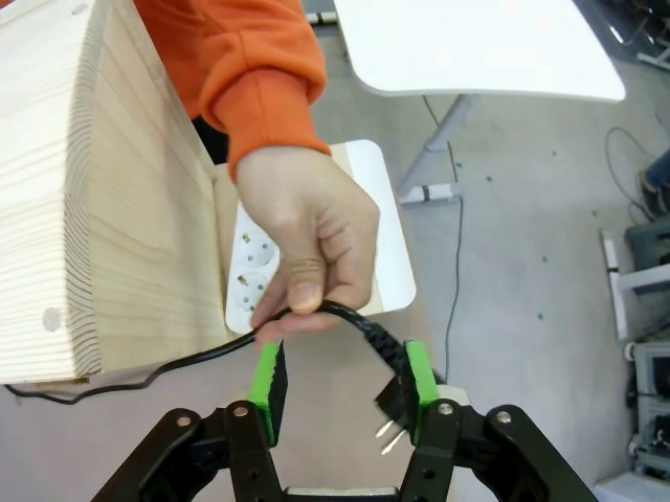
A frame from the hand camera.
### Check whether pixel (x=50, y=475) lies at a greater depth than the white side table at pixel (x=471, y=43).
nope

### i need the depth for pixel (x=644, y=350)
Around 126.9 cm.

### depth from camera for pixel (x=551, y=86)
Depth: 56.9 cm.

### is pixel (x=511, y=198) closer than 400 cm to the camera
yep

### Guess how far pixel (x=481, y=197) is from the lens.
Maybe 148.1 cm.

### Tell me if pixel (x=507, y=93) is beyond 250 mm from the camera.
yep

